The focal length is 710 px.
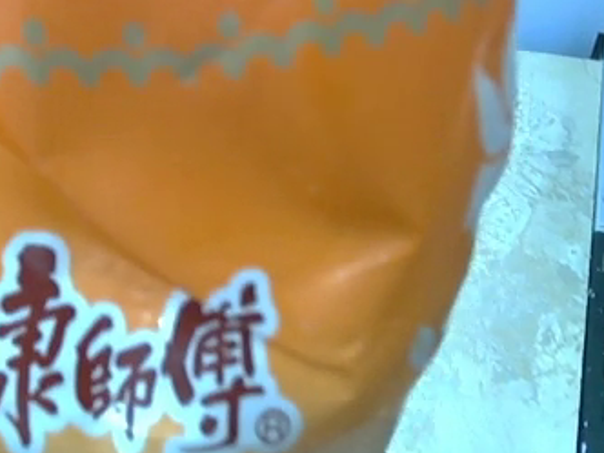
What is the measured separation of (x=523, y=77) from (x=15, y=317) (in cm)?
66.4

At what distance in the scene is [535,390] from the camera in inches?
16.88

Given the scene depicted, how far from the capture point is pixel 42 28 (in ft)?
0.149

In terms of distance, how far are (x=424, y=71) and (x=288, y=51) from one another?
1.0cm

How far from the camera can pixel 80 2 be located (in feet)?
0.150

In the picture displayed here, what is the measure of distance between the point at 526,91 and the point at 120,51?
2.109ft

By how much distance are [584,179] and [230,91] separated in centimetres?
56.0

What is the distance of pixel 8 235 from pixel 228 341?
17 mm

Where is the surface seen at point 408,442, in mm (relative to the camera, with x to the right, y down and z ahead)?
(59, 122, 402)

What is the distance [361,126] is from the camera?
5.1cm

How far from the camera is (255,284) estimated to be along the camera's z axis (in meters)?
0.051

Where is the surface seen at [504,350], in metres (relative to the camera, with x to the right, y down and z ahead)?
(0.123, 0.076, 0.448)

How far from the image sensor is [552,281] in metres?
0.490

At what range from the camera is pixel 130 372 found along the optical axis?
4.9cm

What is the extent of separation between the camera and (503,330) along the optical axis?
0.460 meters

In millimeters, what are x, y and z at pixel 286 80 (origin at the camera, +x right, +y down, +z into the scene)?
(-1, -10, 49)

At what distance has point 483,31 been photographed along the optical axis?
2.13 inches

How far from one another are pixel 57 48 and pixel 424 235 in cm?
3.0
